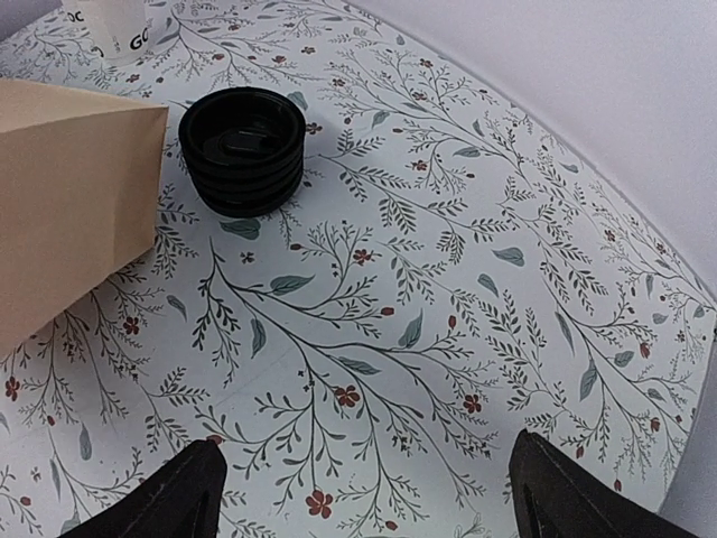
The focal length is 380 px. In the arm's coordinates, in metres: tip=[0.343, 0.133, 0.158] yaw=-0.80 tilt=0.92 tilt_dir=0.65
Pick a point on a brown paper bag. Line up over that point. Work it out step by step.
Brown paper bag: pixel (81, 151)
Spot straight below the gripper: (329, 452)
Error right in the image ~ -0.139 m
Error up in the image ~ 0.127 m
Image right, in the arm's axes = (cos(yaw), sin(yaw)) = (cos(-0.80), sin(-0.80)) = (0.697, -0.717)
Image up, in the arm's axes = (-sin(yaw), cos(yaw)) = (0.717, 0.697)
Move = error right * image right + error up * image up = -0.139 * (0.697, -0.717) + 0.127 * (0.717, 0.697) = (-0.006, 0.188) m
New position = tip + move = (0.343, 0.133) + (-0.006, 0.188) = (0.337, 0.321) m
Length of the move = sqrt((-0.006)**2 + 0.188**2) = 0.188 m
Already lined up (within 0.02 m)? 0.188 >= 0.02, so no
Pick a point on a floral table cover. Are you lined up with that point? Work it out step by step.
Floral table cover: pixel (454, 290)
Spot straight below the gripper: (329, 452)
Error right in the image ~ 0.096 m
Error up in the image ~ 0.117 m
Image right, in the arm's axes = (cos(yaw), sin(yaw)) = (cos(-0.80), sin(-0.80)) = (0.697, -0.717)
Image up, in the arm's axes = (-sin(yaw), cos(yaw)) = (0.717, 0.697)
Move = error right * image right + error up * image up = 0.096 * (0.697, -0.717) + 0.117 * (0.717, 0.697) = (0.151, 0.013) m
New position = tip + move = (0.343, 0.133) + (0.151, 0.013) = (0.494, 0.146) m
Length of the move = sqrt(0.151**2 + 0.013**2) = 0.152 m
Lined up (within 0.02 m)? 0.152 >= 0.02, so no
